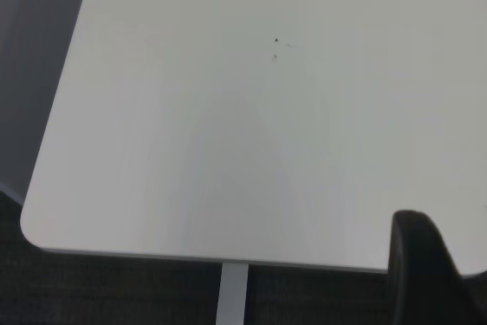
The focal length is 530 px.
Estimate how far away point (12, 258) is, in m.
1.230
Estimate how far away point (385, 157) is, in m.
0.501
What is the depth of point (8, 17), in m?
0.854
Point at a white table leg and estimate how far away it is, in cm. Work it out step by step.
Position in the image: (230, 316)
Opposite edges: (219, 295), (245, 298)
Span in the image = sqrt((245 - 219)^2 + (298 - 295)^2) = 26 px
Physical span: about 5.7 cm
Distance from the camera = focal length * physical span / span in the image = 530 * 5.7 / 26 = 116.2 cm
